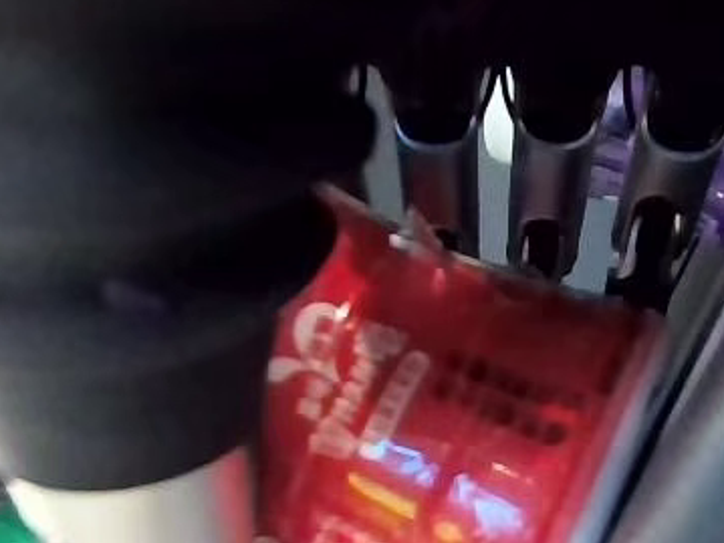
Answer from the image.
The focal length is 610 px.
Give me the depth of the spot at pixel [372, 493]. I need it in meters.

0.083 meters, roughly.

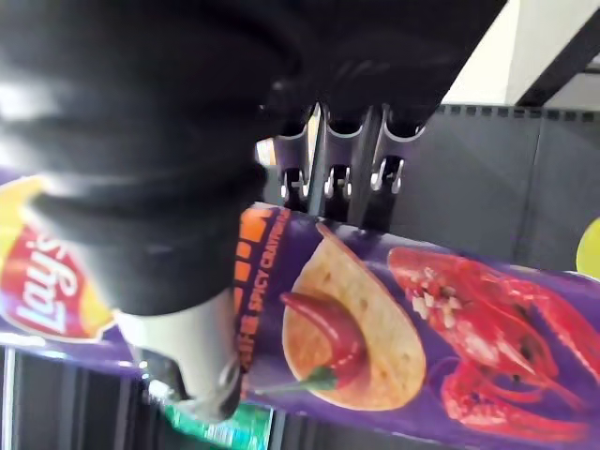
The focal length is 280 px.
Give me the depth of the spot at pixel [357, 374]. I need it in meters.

0.088 meters, roughly.

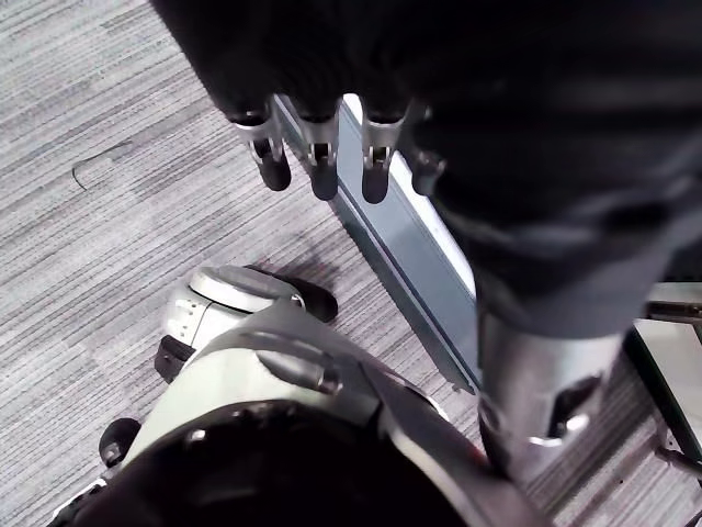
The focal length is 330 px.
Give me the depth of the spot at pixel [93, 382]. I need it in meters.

0.522 meters, roughly.

